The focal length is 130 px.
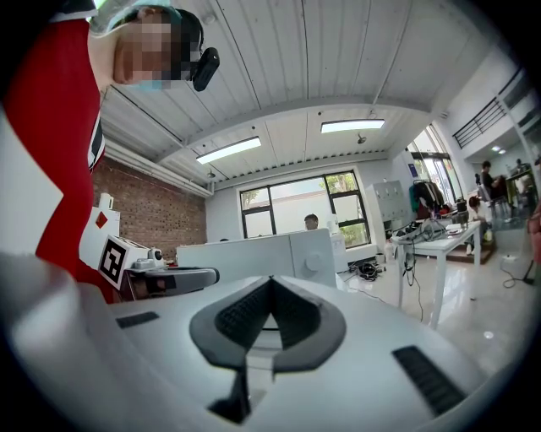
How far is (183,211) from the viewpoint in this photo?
2.910 m

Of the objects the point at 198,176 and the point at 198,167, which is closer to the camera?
the point at 198,167

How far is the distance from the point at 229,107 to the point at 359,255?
157.19 inches

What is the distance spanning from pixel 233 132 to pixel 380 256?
3.955 metres

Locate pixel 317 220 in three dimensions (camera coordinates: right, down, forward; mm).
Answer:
(651, 84, 1712)

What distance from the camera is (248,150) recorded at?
254.2 centimetres

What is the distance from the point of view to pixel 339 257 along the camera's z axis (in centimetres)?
257.0

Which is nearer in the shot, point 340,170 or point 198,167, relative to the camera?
point 198,167

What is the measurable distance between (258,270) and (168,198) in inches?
128.14

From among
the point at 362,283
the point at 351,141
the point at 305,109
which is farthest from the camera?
the point at 351,141

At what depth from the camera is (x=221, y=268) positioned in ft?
1.042

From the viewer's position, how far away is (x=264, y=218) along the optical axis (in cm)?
360.3

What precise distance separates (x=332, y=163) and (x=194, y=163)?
343.9 centimetres

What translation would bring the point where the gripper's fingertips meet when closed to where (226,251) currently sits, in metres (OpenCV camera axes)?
(-0.109, 0.044, 0.216)

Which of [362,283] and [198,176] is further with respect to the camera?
[198,176]

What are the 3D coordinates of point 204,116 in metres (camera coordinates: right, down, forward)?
(-1.013, -1.497, 1.535)

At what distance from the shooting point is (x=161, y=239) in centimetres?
216.0

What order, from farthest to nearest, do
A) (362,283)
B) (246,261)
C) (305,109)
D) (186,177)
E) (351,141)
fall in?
1. (186,177)
2. (351,141)
3. (362,283)
4. (305,109)
5. (246,261)

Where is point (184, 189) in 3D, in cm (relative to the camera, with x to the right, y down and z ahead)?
(-231.2, -68.0, 303.2)

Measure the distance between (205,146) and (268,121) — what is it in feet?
4.183

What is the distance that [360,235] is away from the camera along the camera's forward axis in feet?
9.791

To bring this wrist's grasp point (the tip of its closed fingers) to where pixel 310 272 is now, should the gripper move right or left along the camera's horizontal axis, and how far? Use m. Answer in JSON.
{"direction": "right", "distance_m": 0.099}

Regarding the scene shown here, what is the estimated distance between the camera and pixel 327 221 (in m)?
2.873

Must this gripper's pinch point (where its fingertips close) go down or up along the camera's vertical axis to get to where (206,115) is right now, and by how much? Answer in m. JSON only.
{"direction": "up", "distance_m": 1.560}

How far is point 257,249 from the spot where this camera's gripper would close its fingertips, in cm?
20.5

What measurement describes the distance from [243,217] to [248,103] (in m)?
2.841

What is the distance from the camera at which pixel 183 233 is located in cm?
280.0
